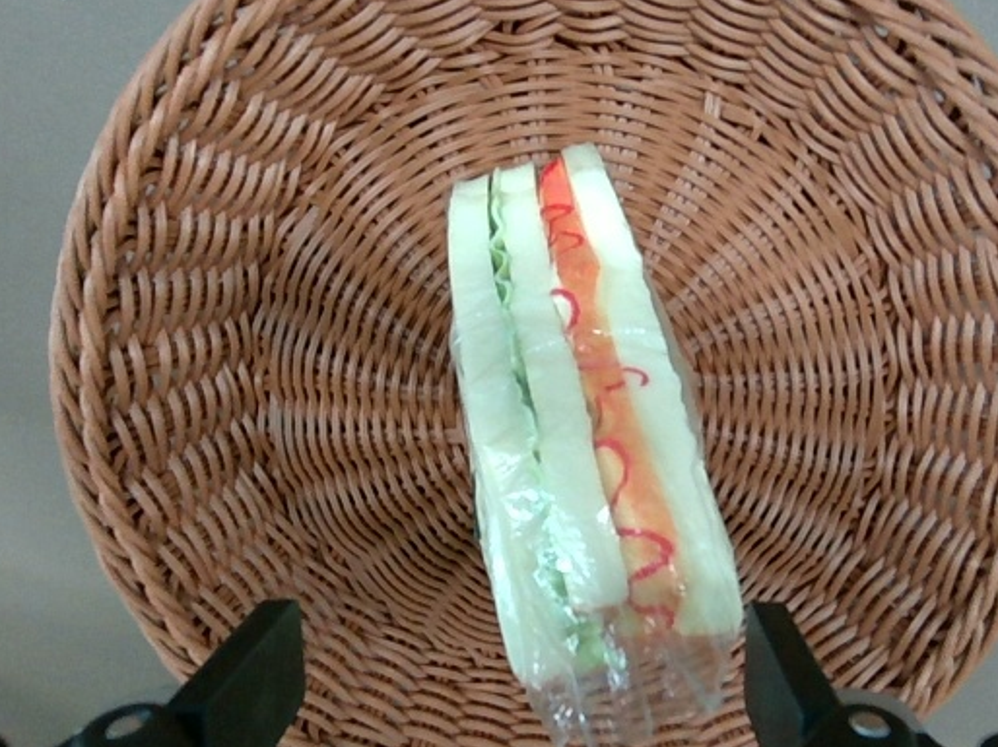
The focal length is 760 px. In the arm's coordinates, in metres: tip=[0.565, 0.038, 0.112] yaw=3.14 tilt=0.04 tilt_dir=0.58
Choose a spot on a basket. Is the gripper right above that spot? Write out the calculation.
Basket: pixel (890, 191)
Spot straight below the gripper: (529, 614)
Gap right in the image ~ 0.104 m
Gap up in the image ~ 0.093 m
Image right, in the arm's axes = (cos(yaw), sin(yaw)) = (cos(3.14), sin(3.14)) = (-1.000, 0.002)
Image up, in the arm's axes = (-sin(yaw), cos(yaw)) = (-0.002, -1.000)
Move = gap right * image right + gap up * image up = 0.104 * (-1.000, 0.002) + 0.093 * (-0.002, -1.000) = (-0.104, -0.093) m
New position = tip + move = (0.565, 0.038) + (-0.104, -0.093) = (0.461, -0.055) m
Length of the move = sqrt((-0.104)**2 + (-0.093)**2) = 0.140 m
Lined up (within 0.02 m)? 0.140 >= 0.02, so no
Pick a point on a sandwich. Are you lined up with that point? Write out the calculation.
Sandwich: pixel (587, 453)
Spot straight below the gripper: (529, 614)
Gap right in the image ~ 0.013 m
Gap up in the image ~ 0.035 m
Image right, in the arm's axes = (cos(yaw), sin(yaw)) = (cos(3.14), sin(3.14)) = (-1.000, 0.002)
Image up, in the arm's axes = (-sin(yaw), cos(yaw)) = (-0.002, -1.000)
Move = gap right * image right + gap up * image up = 0.013 * (-1.000, 0.002) + 0.035 * (-0.002, -1.000) = (-0.013, -0.035) m
New position = tip + move = (0.565, 0.038) + (-0.013, -0.035) = (0.552, 0.003) m
Length of the move = sqrt((-0.013)**2 + (-0.035)**2) = 0.037 m
Lined up (within 0.02 m)? 0.037 >= 0.02, so no
